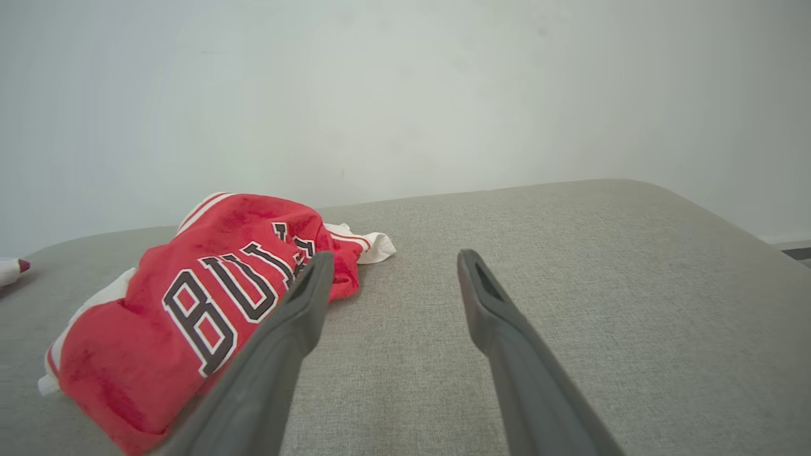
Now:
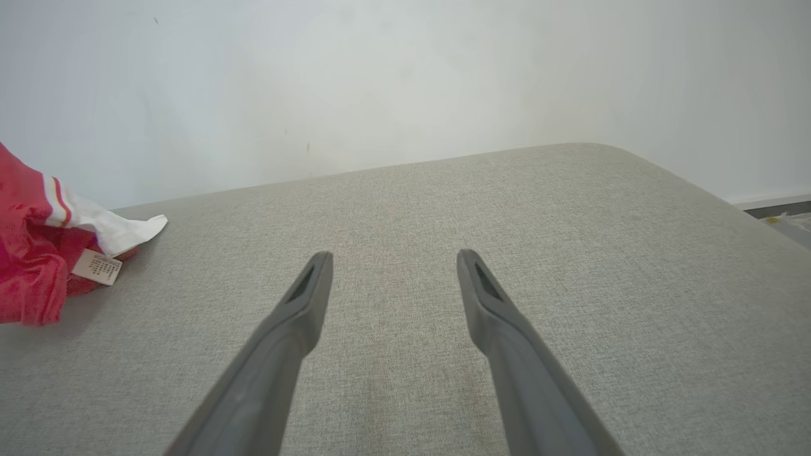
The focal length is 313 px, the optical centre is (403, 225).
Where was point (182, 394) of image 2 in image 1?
hidden
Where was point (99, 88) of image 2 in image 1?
[149, 109]
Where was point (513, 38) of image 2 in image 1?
[548, 74]
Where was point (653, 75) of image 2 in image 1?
[690, 112]
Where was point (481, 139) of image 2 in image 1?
[511, 170]
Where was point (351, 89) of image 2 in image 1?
[386, 118]
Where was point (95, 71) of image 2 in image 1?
[146, 93]
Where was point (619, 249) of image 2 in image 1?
[667, 300]
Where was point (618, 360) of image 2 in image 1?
[672, 423]
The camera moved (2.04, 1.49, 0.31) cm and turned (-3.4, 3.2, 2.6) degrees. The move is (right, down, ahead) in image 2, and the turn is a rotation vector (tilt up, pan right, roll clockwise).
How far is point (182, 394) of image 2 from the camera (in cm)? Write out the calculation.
In image 1: hidden, so can't triangulate
Estimated depth ≈ 18.3 cm
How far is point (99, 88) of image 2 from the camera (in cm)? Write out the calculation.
In image 1: (149, 109)
Lens distortion: too large to triangulate
Estimated depth ≈ 53.5 cm
